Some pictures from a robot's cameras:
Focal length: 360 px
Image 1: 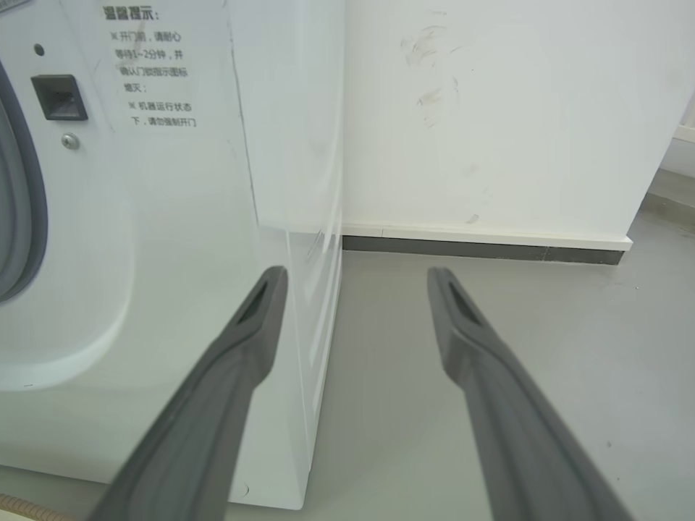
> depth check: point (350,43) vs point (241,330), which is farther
point (350,43)
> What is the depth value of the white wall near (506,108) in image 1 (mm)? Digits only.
695
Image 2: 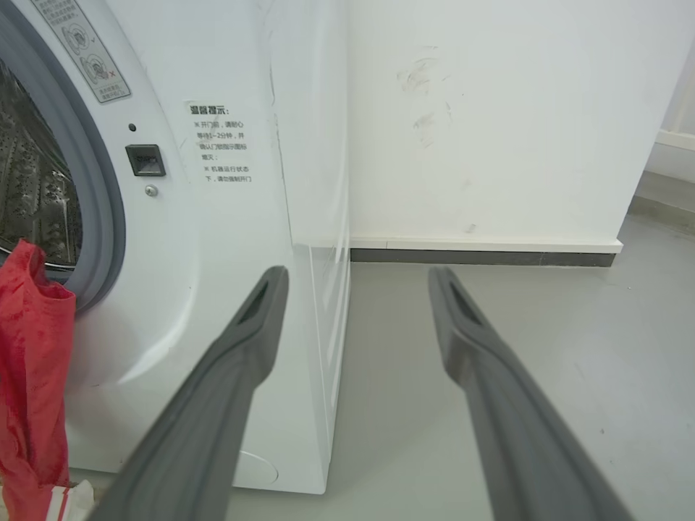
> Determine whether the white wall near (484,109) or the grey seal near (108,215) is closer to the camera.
grey seal
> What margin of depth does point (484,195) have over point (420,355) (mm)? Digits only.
134
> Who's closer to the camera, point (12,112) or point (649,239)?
point (12,112)
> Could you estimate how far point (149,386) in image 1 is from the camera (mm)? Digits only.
288
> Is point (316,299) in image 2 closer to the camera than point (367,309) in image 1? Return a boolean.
True
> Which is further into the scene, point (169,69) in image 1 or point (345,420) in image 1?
point (345,420) in image 1
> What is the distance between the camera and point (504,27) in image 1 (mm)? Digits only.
622
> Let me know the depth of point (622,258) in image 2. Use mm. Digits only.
954
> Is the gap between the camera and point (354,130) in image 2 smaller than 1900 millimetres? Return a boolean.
True
